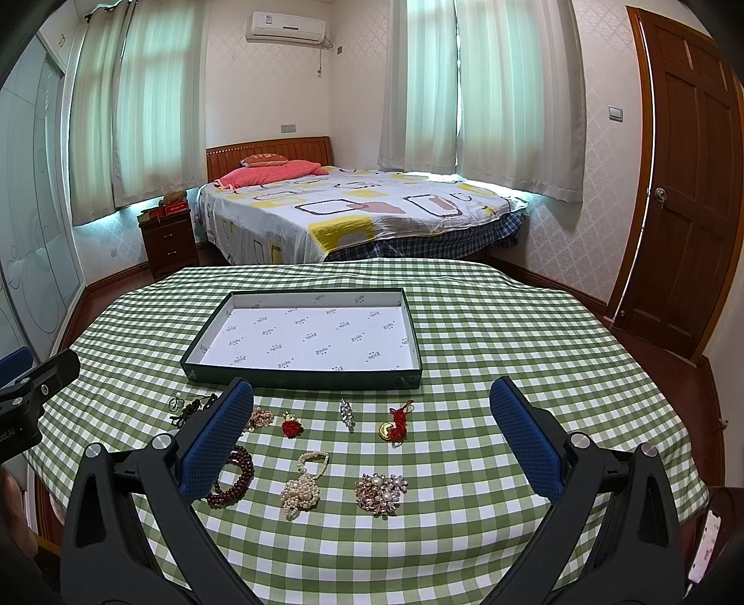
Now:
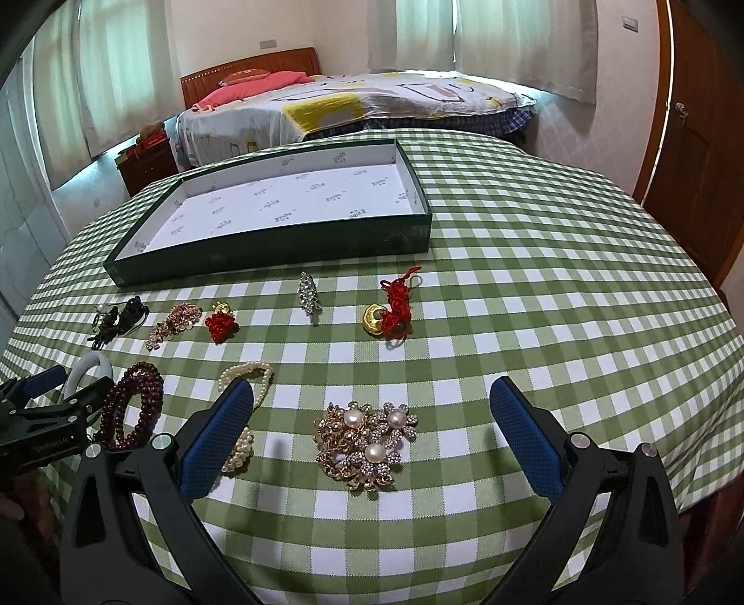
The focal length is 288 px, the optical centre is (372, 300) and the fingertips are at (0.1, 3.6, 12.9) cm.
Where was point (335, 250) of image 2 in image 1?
[361, 386]
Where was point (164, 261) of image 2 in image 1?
[240, 375]
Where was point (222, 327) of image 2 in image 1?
[294, 429]
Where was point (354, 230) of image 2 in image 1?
[372, 377]
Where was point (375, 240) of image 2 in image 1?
[385, 382]
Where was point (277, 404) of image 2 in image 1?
[333, 474]
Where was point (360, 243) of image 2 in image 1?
[376, 383]
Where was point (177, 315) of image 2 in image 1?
[257, 417]
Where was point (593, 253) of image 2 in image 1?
[551, 379]
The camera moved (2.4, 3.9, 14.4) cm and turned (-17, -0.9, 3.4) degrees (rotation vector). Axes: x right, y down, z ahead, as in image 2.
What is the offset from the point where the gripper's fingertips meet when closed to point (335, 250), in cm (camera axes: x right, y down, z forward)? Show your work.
Match in image 1: (361, 386)
Lens distortion: too large to triangulate
Estimated depth ≈ 21.5 cm
Right of the camera = (x - centre x) · depth / focal length = (335 - 372) · 21.5 / 288 = -2.8 cm
Down from the camera = (y - centre y) · depth / focal length = (250 - 300) · 21.5 / 288 = -3.7 cm
Offset = (right, down, depth) - fingertips = (-2.8, -3.7, 21.5) - (0.1, 3.6, 12.9) = (-2.9, -7.3, 8.6) cm
Is that point where the fingertips would close? no
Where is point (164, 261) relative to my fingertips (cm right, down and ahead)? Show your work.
Match in image 1: (240, 375)
Lens distortion: too large to triangulate
Estimated depth ≈ 20.3 cm
Right of the camera ≈ -18.3 cm
Down from the camera ≈ -3.4 cm
Offset = (right, down, depth) - fingertips = (-18.3, -3.4, 20.3) - (0.1, 3.6, 12.9) = (-18.4, -7.0, 7.4) cm
Is that point where the fingertips would close? no
